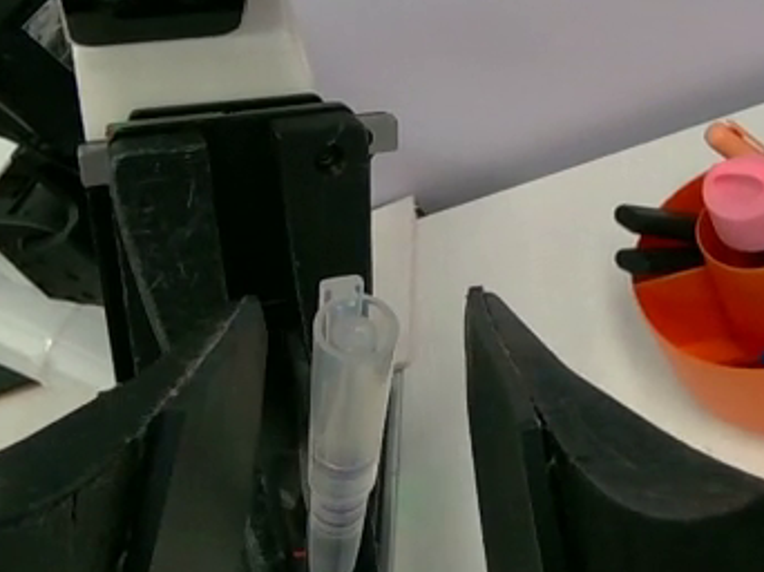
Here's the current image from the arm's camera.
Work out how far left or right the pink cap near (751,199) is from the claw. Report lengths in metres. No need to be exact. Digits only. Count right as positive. 0.18
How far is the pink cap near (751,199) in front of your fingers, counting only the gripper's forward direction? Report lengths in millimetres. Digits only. 191
